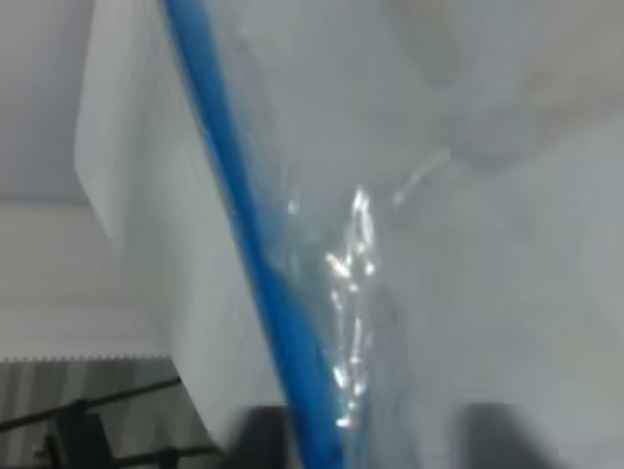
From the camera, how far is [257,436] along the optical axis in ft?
0.352

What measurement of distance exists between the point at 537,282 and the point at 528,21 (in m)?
0.087

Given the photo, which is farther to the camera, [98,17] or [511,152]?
[98,17]

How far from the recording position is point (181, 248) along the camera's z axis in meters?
0.647

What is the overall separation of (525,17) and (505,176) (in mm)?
53

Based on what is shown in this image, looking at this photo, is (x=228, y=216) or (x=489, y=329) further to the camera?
(x=228, y=216)

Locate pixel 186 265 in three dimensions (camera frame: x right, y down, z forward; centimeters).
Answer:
(-7.8, 1.9, 63.7)

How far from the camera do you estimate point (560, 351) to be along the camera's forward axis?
31.7 centimetres

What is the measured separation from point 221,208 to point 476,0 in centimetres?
25.8

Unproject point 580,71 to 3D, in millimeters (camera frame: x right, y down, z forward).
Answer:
(84, -51, 315)

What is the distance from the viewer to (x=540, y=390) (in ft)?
1.056

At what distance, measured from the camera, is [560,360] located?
0.316 meters

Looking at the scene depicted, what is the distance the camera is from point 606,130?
0.306 metres

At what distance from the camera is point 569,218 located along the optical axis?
1.046ft

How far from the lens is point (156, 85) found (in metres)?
0.702

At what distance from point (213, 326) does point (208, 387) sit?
0.036 m

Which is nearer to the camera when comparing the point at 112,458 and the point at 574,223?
the point at 574,223
